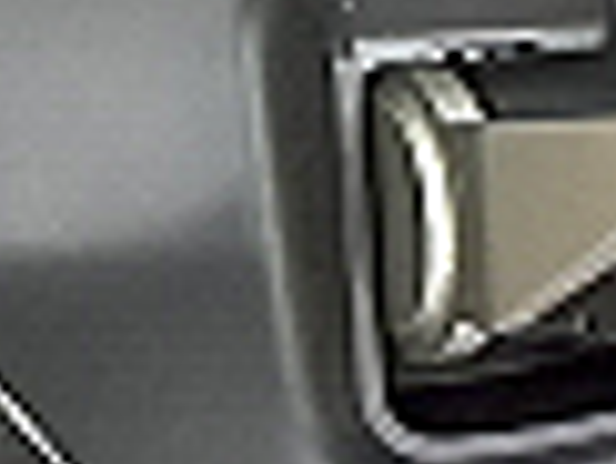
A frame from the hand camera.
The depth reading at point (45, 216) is 37.2 cm.
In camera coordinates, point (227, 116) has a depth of 39.6 cm.
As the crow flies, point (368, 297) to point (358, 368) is 3.1 cm.
